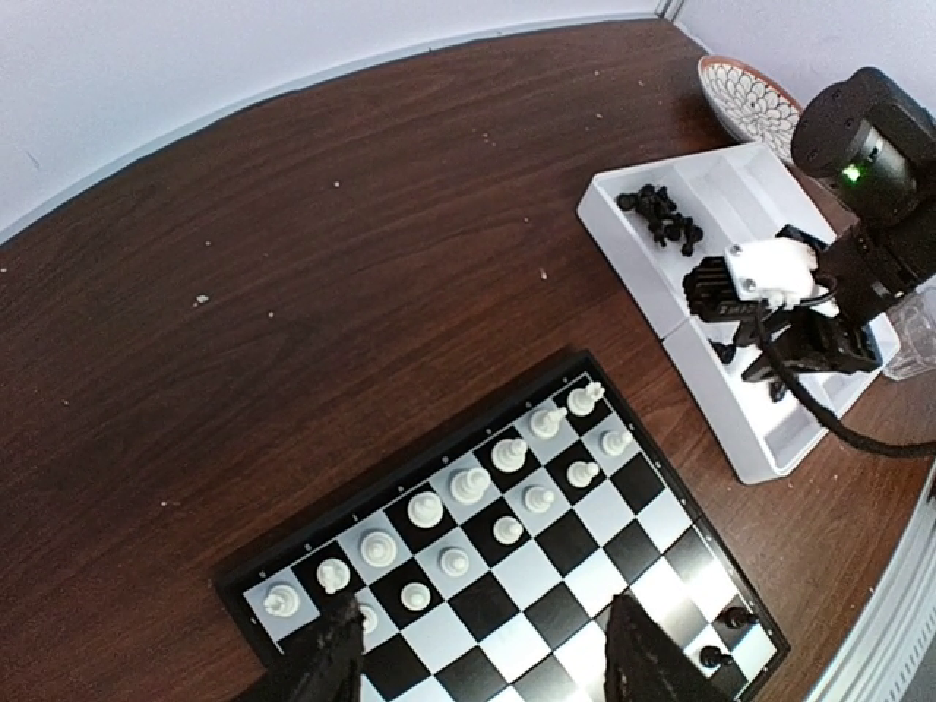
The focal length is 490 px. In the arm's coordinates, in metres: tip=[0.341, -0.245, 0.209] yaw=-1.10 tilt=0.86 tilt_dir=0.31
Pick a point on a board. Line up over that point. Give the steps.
Board: at (508, 632)
Going straight down, the gripper lands at: (426, 589)
Gap right in the picture ≈ 0.046 m
Gap up in the picture ≈ -0.026 m
Picture right, in the arm's axes = (cos(yaw), sin(yaw)) = (cos(-1.10), sin(-1.10)) = (0.454, -0.891)
Picture up, in the arm's axes = (-sin(yaw), cos(yaw)) = (0.891, 0.454)
Move = gap right · picture right + gap up · picture up = 0.046 · (0.454, -0.891) + (-0.026) · (0.891, 0.454) = (-0.002, -0.053) m
Target = tip + move = (0.341, -0.245) + (-0.002, -0.053) = (0.339, -0.298) m
Distance to move = √((-0.002)² + (-0.053)²) = 0.053 m
Lined up before the move (within 0.02 m)? 0.053 ≥ 0.02, so no
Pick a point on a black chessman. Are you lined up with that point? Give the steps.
Black chessman: at (710, 657)
Going straight down, the gripper lands at: (426, 589)
Gap right in the picture ≈ 0.186 m
Gap up in the picture ≈ -0.058 m
Picture right, in the arm's axes = (cos(yaw), sin(yaw)) = (cos(-1.10), sin(-1.10)) = (0.454, -0.891)
Picture up, in the arm's axes = (-sin(yaw), cos(yaw)) = (0.891, 0.454)
Move = gap right · picture right + gap up · picture up = 0.186 · (0.454, -0.891) + (-0.058) · (0.891, 0.454) = (0.033, -0.192) m
Target = tip + move = (0.341, -0.245) + (0.033, -0.192) = (0.374, -0.437) m
Distance to move = √(0.033² + (-0.192)²) = 0.195 m
Lined up (within 0.02 m)? 0.195 ≥ 0.02, so no
